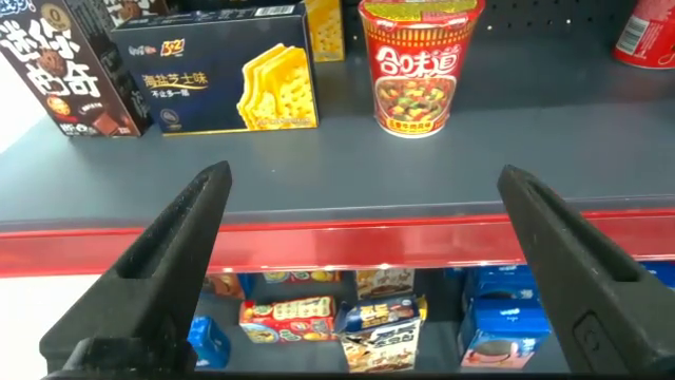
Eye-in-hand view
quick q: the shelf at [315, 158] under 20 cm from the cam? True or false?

False

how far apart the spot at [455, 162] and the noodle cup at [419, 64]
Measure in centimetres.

8.6 cm

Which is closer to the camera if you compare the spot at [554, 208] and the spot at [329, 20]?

The spot at [554, 208]

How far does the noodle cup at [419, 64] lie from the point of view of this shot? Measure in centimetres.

25.9 cm

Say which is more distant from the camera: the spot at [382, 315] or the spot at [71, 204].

The spot at [382, 315]

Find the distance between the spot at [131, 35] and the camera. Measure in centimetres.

27.4 cm

